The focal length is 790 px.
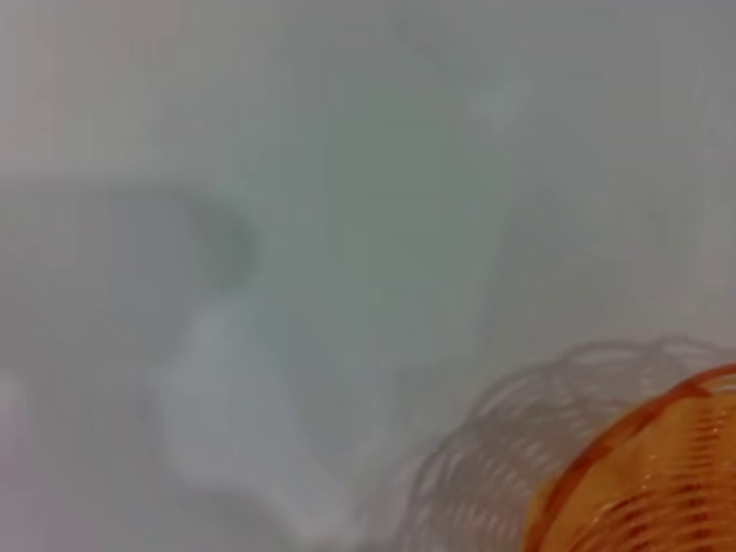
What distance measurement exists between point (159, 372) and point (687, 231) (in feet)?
0.588

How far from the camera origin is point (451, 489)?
22.7 cm

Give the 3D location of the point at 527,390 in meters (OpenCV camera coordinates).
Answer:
(0.048, 0.035, 0.242)

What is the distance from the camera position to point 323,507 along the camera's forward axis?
8.47 inches

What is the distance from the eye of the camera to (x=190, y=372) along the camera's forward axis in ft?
0.696

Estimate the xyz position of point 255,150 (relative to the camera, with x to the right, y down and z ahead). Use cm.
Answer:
(-3.3, -3.7, 23.1)

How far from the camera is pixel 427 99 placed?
0.825 ft

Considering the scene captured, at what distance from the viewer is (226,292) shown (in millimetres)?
219

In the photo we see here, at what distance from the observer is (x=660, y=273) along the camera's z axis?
0.265 metres

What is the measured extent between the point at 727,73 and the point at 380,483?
0.640 ft

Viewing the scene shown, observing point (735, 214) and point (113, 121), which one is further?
point (735, 214)

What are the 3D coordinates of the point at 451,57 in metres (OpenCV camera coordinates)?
(0.027, -0.071, 0.257)

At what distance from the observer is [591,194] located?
0.863 feet

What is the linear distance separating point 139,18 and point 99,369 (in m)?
0.102

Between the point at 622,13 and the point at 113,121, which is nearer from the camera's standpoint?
the point at 113,121

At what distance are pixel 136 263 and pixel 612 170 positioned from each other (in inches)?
6.18

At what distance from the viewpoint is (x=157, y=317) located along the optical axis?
212 millimetres

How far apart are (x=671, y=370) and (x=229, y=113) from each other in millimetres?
161

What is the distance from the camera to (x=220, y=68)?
23.3cm
